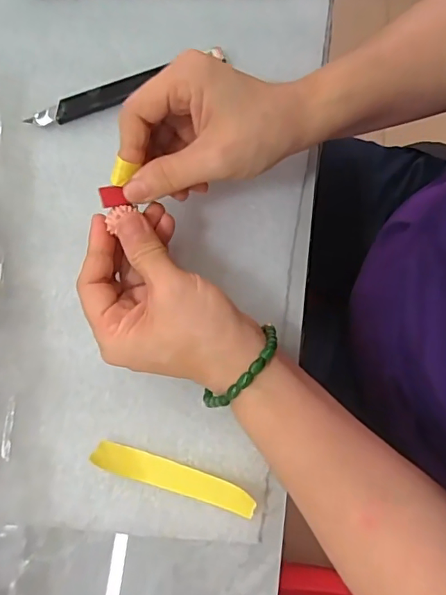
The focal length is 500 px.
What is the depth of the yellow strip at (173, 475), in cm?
27.5
